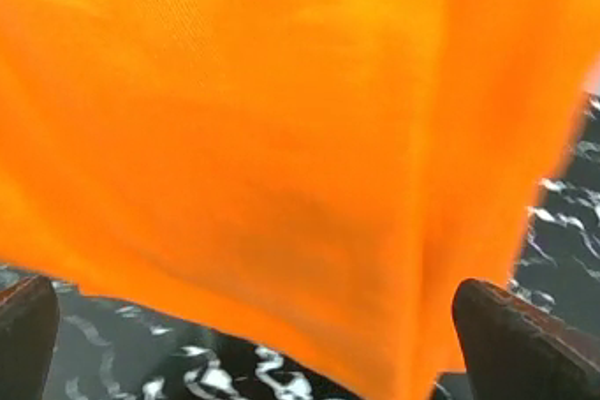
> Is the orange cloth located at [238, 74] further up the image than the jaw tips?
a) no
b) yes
b)
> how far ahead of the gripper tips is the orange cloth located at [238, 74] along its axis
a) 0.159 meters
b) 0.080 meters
b)
